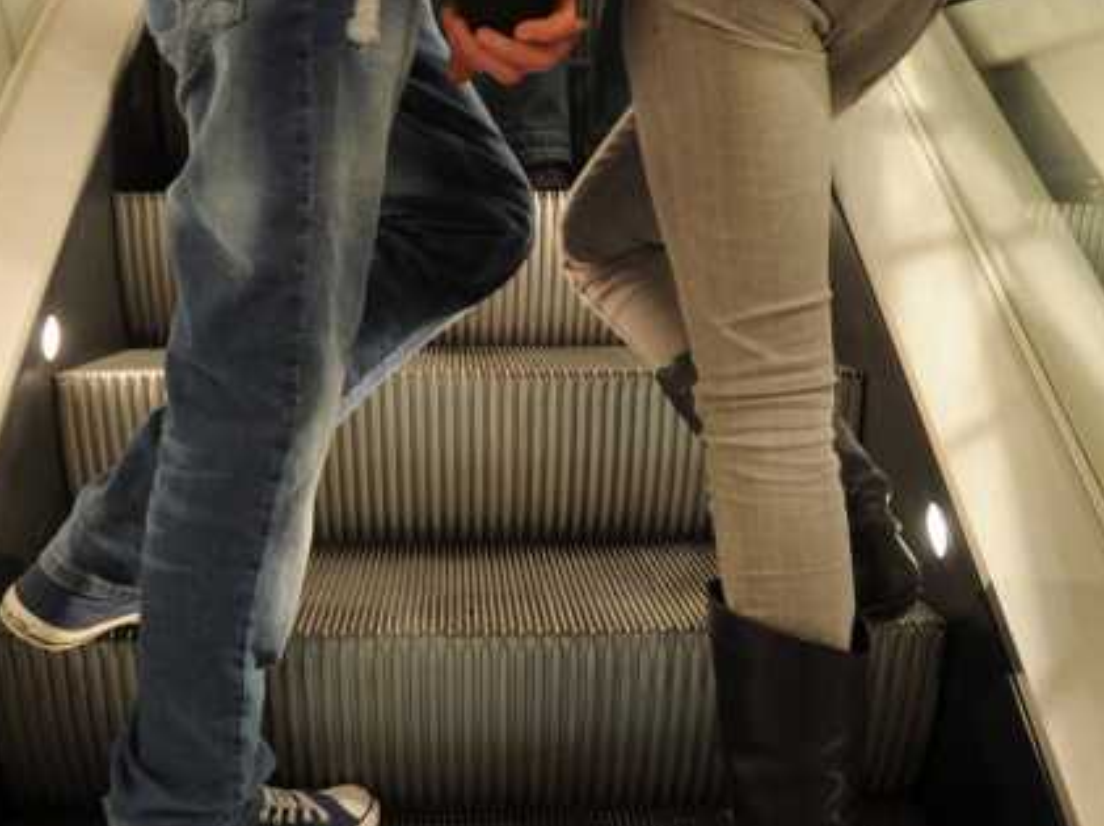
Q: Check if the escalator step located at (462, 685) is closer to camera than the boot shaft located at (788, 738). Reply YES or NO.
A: NO.
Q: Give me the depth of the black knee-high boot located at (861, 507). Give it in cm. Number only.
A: 127
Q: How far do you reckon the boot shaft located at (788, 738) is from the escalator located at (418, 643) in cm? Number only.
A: 42
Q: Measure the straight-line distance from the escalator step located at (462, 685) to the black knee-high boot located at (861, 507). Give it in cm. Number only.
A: 47
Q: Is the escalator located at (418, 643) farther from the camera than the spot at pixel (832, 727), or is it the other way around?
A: escalator located at (418, 643)
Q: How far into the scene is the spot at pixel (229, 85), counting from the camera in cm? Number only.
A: 93
